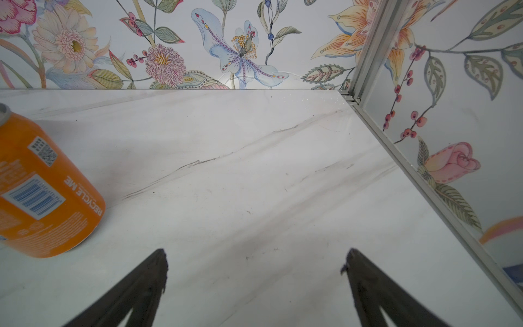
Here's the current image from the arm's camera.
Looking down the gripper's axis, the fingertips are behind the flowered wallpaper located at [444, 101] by 0.22 meters.
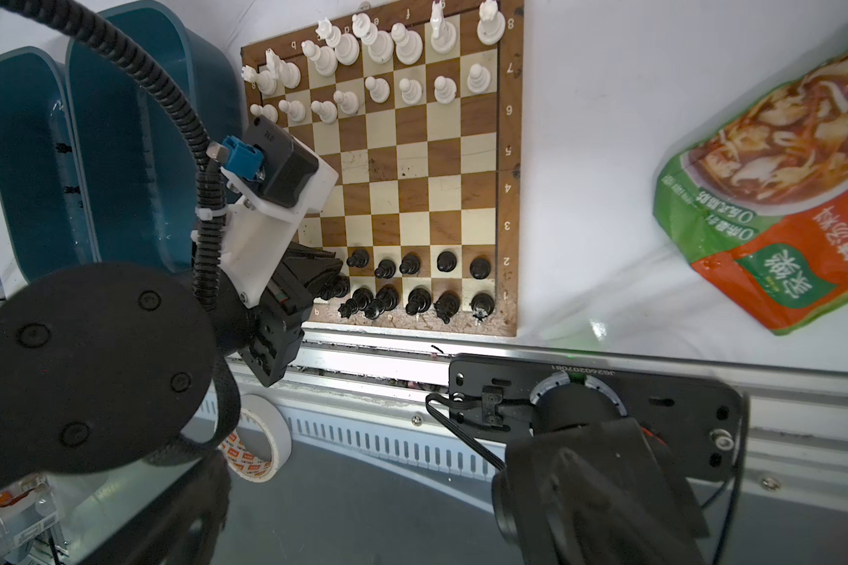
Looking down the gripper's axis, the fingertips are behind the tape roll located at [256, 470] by 0.20 meters.
